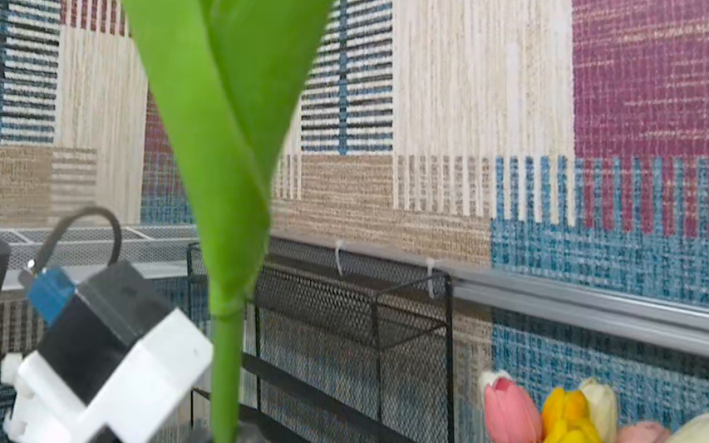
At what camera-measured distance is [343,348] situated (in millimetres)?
778

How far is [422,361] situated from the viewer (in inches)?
27.75

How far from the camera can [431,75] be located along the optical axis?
2.208 feet

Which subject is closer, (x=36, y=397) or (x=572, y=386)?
(x=36, y=397)

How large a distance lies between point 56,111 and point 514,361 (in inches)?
24.09

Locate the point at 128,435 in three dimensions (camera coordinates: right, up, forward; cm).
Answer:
(-6.7, -5.9, 16.3)

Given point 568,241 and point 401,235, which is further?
point 401,235

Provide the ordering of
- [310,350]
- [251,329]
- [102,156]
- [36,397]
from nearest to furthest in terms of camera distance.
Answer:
[36,397], [102,156], [310,350], [251,329]

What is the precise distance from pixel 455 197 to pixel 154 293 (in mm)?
521

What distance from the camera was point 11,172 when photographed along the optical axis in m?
0.64

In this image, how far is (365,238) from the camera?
2.483ft

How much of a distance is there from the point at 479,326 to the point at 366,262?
0.14 meters

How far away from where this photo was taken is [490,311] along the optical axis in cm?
66.2

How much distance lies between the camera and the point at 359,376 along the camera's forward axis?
0.77 meters

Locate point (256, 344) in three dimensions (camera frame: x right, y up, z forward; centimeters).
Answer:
(-15.4, -17.3, 87.0)

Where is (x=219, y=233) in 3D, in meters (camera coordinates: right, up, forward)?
(-0.018, -0.002, 0.072)

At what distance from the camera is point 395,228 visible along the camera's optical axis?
0.72 m

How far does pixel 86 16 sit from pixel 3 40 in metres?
0.12

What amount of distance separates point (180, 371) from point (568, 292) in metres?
0.46

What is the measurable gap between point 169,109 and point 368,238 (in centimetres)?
69.0

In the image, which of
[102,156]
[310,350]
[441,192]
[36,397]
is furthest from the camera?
[310,350]

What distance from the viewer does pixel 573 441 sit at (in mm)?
424

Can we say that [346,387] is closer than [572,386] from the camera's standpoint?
No
